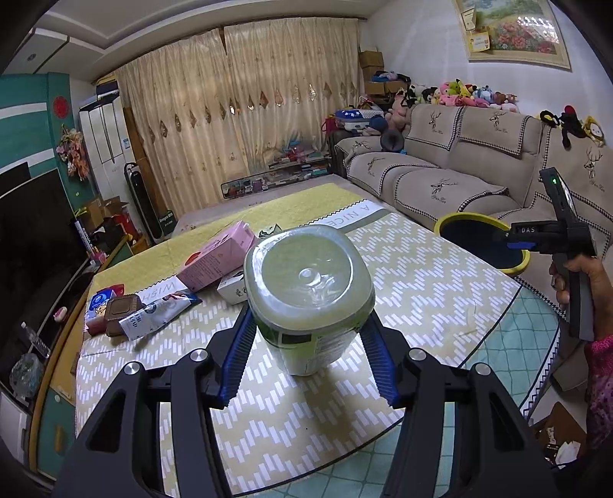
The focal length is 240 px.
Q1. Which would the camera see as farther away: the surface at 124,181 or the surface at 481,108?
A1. the surface at 124,181

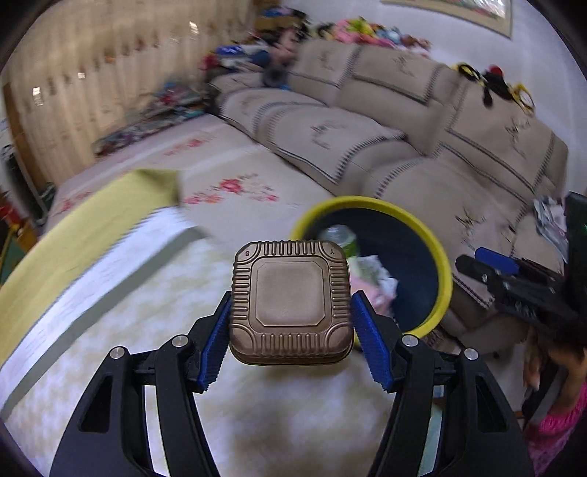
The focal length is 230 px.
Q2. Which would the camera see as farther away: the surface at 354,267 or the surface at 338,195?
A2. the surface at 338,195

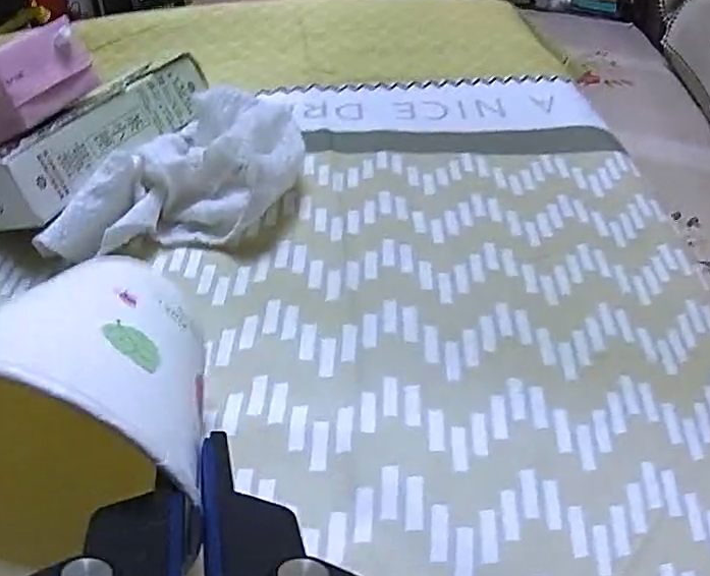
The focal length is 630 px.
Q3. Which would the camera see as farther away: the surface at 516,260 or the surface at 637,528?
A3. the surface at 516,260

